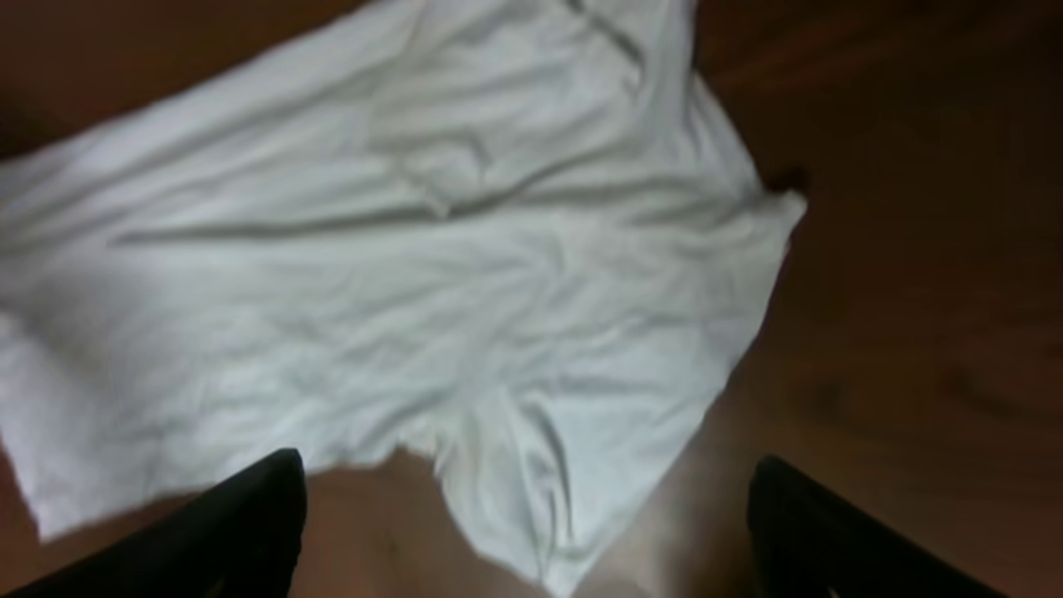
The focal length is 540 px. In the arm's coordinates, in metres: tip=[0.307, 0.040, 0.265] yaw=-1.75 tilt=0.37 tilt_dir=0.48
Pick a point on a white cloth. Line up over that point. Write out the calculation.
White cloth: at (422, 243)
Spot straight below the gripper: (623, 296)
Error right in the image ~ -0.142 m
Error up in the image ~ 0.032 m
Image right, in the arm's axes = (cos(yaw), sin(yaw)) = (cos(-1.75), sin(-1.75)) = (-0.178, -0.984)
Image up, in the arm's axes = (-sin(yaw), cos(yaw)) = (0.984, -0.178)
Move = error right * image right + error up * image up = -0.142 * (-0.178, -0.984) + 0.032 * (0.984, -0.178) = (0.057, 0.134) m
New position = tip + move = (0.307, 0.040) + (0.057, 0.134) = (0.364, 0.174) m
Length of the move = sqrt(0.057**2 + 0.134**2) = 0.146 m
Lined up before moving (within 0.02 m)? 0.146 >= 0.02, so no
